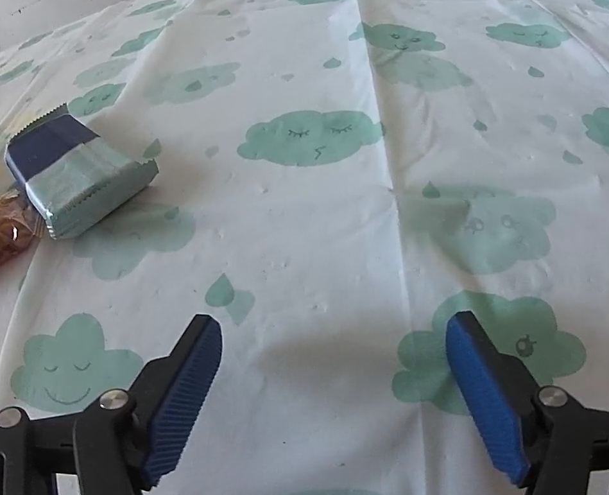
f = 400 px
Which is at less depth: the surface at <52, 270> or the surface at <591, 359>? surface at <591, 359>
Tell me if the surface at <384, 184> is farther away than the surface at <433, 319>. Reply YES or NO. YES
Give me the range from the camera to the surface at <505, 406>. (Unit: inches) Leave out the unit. 2.9
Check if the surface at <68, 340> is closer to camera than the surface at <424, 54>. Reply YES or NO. YES
